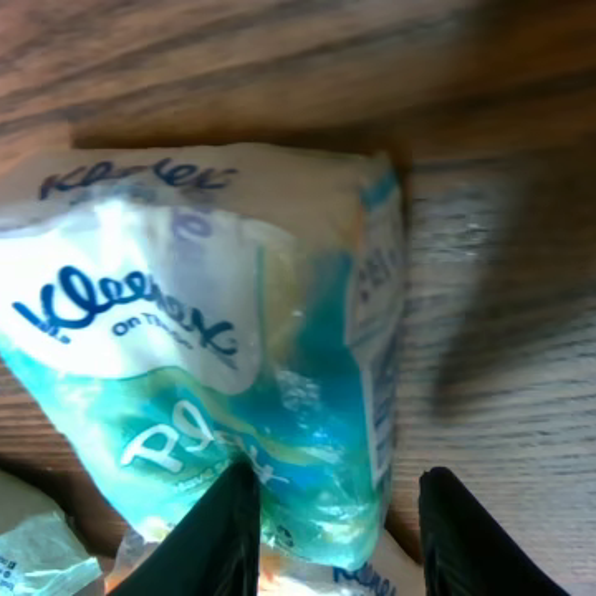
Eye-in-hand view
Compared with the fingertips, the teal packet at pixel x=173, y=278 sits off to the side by 22mm to the left.
